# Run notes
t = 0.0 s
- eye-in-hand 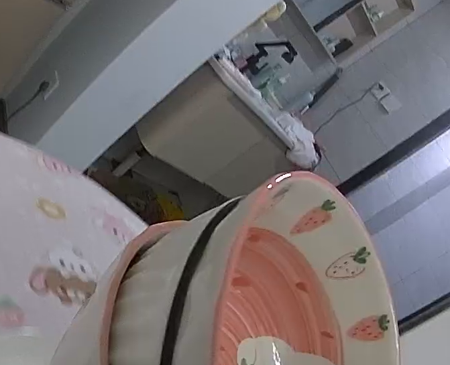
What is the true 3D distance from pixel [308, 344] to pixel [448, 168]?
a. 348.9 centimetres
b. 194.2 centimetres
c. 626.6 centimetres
a.
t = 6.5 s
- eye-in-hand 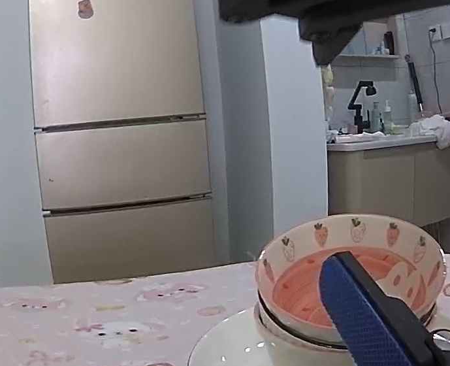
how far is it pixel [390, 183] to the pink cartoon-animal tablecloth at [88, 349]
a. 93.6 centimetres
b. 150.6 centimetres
b.
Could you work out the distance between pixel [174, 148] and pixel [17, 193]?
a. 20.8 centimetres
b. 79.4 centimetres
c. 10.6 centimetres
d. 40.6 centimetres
b.
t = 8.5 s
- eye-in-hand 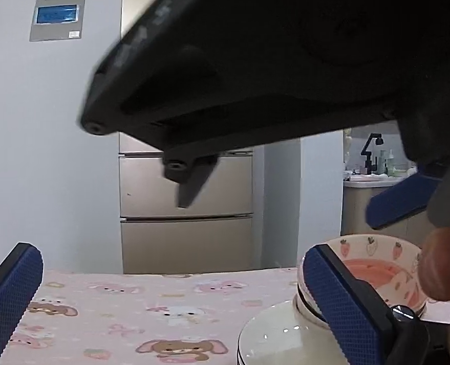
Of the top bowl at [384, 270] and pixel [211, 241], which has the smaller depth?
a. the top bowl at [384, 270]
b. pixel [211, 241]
a.
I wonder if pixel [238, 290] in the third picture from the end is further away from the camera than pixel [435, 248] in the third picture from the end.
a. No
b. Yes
a.
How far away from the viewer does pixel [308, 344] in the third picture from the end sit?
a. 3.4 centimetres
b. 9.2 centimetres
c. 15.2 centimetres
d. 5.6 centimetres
c.
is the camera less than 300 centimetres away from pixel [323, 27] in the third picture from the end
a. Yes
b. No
a.
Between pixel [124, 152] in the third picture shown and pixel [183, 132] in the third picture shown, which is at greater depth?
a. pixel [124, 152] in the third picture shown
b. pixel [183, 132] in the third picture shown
a.
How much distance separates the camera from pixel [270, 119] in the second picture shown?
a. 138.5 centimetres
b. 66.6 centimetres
a.
